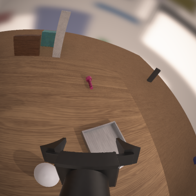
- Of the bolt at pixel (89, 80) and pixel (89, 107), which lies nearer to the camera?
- pixel (89, 107)
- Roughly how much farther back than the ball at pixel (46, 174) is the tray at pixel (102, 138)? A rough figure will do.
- 18 centimeters
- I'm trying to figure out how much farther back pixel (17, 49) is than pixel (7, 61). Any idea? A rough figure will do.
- 85 centimeters
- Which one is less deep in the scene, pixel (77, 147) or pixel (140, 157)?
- pixel (77, 147)
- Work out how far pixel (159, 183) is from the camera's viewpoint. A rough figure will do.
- 24 centimeters
